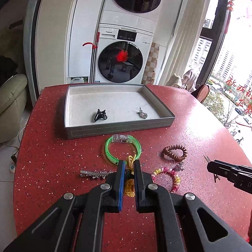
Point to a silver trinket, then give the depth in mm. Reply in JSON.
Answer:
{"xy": [142, 114], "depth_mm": 341}

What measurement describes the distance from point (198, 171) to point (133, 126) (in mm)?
196

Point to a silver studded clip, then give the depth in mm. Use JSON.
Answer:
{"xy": [95, 173], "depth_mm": 191}

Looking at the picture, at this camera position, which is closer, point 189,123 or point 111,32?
point 189,123

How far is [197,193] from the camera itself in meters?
0.190

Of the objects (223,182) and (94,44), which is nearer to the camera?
(223,182)

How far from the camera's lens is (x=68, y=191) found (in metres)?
0.164

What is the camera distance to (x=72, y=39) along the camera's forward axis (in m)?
0.852

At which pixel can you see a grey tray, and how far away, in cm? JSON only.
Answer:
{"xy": [120, 129], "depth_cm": 27.6}

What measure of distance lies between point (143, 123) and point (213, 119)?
0.406 m

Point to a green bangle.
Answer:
(121, 148)

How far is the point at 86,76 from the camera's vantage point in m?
1.195

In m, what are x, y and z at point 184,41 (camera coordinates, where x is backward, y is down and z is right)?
(-0.915, -0.901, 0.595)

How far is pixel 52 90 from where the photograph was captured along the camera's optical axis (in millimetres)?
389

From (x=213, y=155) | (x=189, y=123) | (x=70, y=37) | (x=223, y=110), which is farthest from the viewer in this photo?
(x=223, y=110)

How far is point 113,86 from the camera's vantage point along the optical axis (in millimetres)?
418

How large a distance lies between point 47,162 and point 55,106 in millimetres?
200

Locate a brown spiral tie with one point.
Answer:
(175, 153)

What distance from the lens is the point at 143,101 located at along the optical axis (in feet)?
1.371

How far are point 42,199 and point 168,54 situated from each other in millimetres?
1803

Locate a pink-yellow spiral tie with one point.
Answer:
(169, 178)

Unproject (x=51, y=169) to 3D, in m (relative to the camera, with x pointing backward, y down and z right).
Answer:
(-0.185, 0.079, -0.144)

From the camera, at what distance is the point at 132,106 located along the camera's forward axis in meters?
0.378
